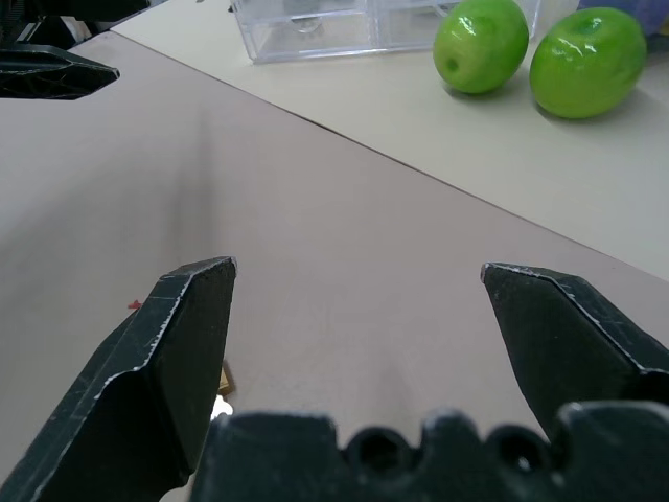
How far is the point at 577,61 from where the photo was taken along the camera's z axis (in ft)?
0.974

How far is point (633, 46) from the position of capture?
286 millimetres

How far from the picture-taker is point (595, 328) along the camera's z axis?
0.211 feet

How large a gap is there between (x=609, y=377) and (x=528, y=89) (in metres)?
0.370

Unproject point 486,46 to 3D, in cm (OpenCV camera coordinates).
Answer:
(12.4, -16.2, 32.6)

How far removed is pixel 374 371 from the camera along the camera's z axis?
0.223 meters

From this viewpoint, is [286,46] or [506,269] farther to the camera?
[286,46]

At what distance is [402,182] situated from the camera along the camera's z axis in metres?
0.321

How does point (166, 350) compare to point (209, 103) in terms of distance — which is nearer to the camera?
point (166, 350)

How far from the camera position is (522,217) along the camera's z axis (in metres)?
0.278

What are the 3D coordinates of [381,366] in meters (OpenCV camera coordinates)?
(0.028, 0.063, 0.224)

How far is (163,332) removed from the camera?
0.062 meters

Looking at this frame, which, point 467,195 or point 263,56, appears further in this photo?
point 263,56

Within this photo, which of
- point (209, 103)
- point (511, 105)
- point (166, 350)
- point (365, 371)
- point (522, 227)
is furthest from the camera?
point (209, 103)

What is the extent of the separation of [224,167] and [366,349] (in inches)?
8.77

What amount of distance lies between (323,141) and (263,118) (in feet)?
0.272

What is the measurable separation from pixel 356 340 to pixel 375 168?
6.13 inches

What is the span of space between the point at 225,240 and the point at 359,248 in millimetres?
103

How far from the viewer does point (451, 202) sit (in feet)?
0.977

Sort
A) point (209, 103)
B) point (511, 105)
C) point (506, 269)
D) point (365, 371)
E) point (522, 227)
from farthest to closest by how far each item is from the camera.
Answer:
point (209, 103)
point (511, 105)
point (522, 227)
point (365, 371)
point (506, 269)

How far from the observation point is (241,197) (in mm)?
341

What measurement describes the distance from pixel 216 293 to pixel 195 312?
0.016 m

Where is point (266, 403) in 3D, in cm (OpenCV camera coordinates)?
(-3.5, 8.3, 22.4)
